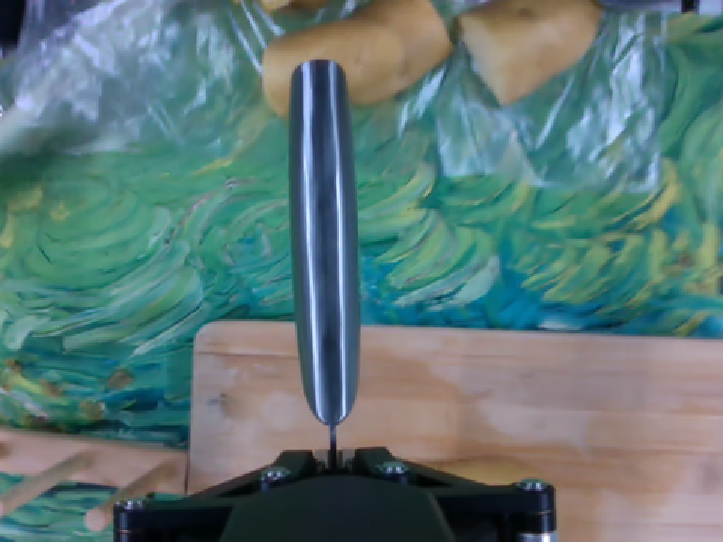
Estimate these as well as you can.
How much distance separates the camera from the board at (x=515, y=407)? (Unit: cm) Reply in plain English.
Relative to the camera, the board at (x=515, y=407) sits at a depth of 36.1 centimetres.
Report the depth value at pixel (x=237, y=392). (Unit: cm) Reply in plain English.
The camera sees pixel (x=237, y=392) at a depth of 35.9 centimetres.
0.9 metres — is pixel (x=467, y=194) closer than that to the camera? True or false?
True.
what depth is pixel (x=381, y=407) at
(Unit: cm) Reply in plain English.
Measured from the camera, pixel (x=381, y=407) is 35.9 centimetres away.
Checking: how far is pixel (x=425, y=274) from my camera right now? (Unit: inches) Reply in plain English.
In this image, the depth of pixel (x=425, y=274) is roughly 14.9 inches.
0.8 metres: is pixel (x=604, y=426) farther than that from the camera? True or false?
False.
